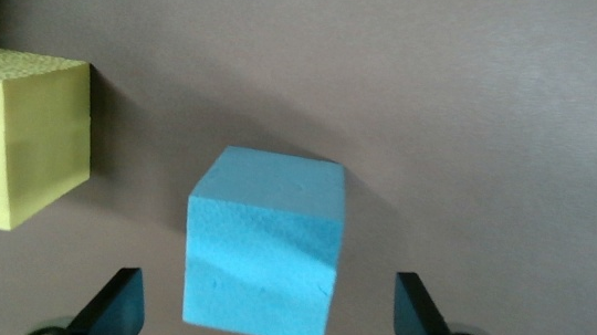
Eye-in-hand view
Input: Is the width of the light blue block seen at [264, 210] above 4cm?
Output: yes
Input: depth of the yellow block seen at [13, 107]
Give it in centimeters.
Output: 16.6cm
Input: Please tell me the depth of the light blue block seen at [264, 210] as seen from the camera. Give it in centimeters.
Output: 15.9cm
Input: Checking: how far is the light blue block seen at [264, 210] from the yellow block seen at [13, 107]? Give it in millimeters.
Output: 106mm
